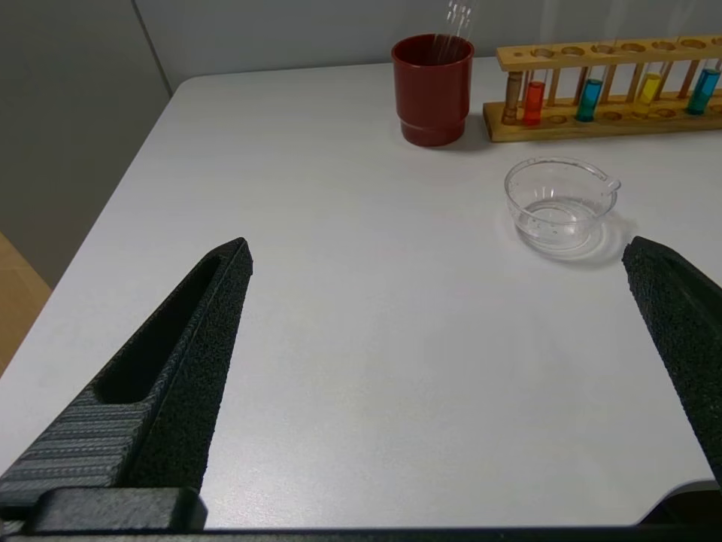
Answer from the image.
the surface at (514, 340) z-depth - 33 centimetres
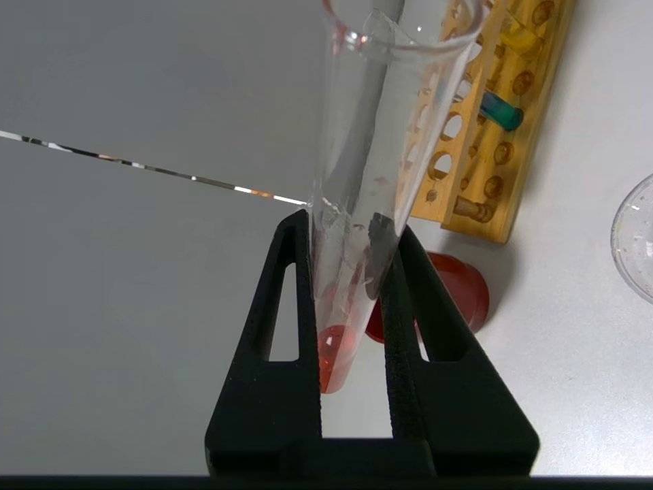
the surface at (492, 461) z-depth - 7 centimetres
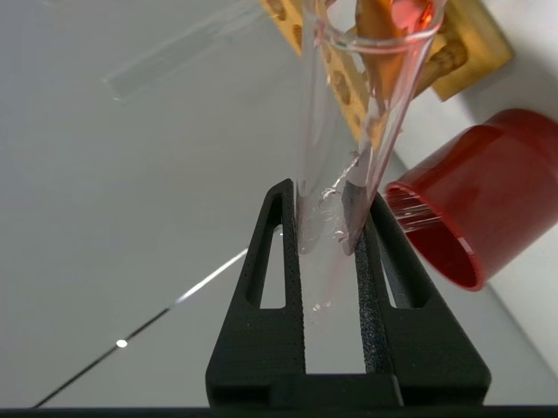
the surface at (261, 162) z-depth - 42 centimetres
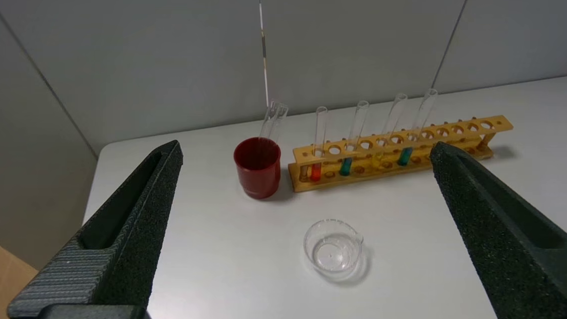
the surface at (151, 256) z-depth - 9 centimetres
